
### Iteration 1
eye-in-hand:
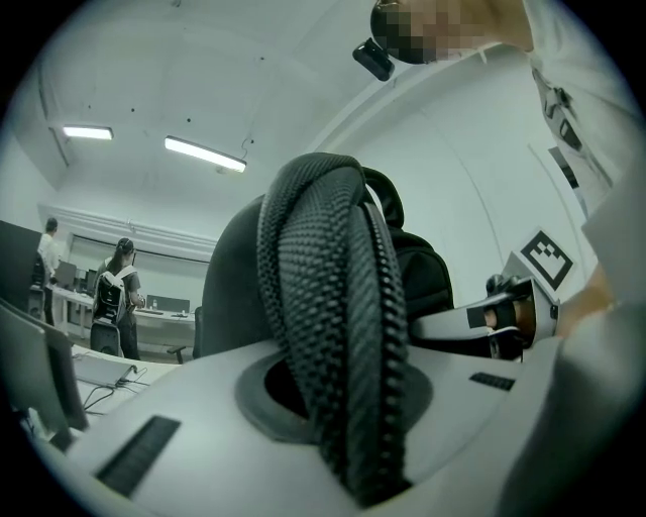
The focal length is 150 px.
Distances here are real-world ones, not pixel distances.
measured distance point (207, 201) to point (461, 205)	3.45 metres
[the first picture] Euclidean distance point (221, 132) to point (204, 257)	2.16 metres

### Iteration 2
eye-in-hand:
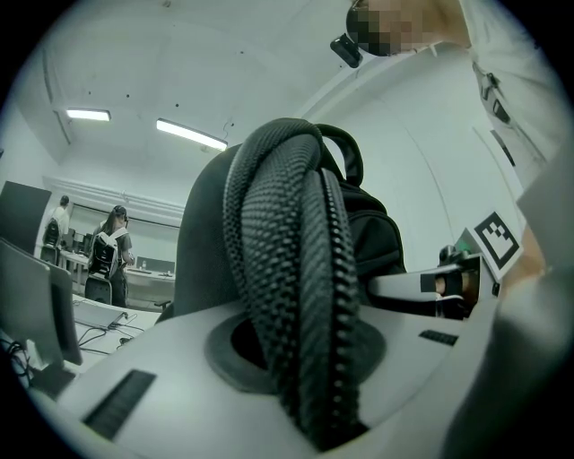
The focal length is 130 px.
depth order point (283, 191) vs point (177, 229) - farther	Point (177, 229)
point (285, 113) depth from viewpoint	1.82 metres
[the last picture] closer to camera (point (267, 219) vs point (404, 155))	Point (267, 219)
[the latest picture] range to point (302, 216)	0.07 metres
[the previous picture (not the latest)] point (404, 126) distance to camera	1.12 metres
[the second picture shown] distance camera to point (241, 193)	0.08 metres
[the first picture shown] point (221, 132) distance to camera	1.59 metres
